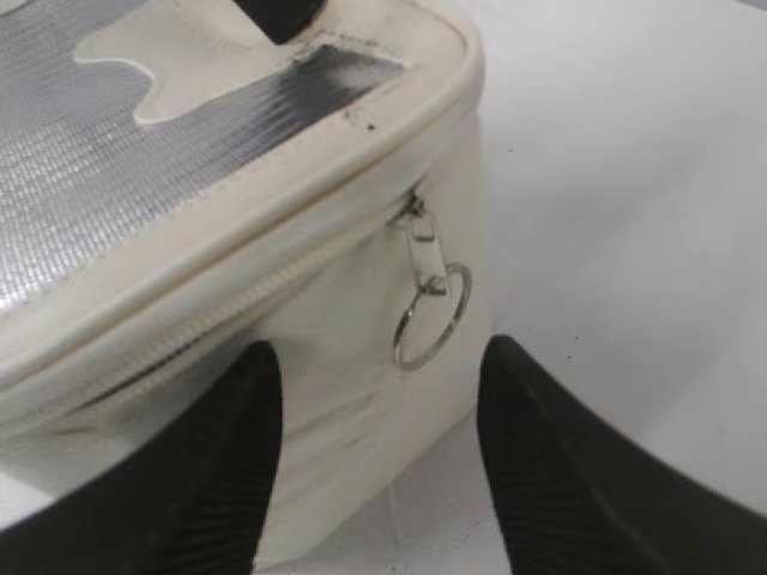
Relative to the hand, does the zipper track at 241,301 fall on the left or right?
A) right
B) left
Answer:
B)
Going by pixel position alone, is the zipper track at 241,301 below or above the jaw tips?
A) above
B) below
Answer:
A)
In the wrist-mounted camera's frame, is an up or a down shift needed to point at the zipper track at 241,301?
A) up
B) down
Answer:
A)
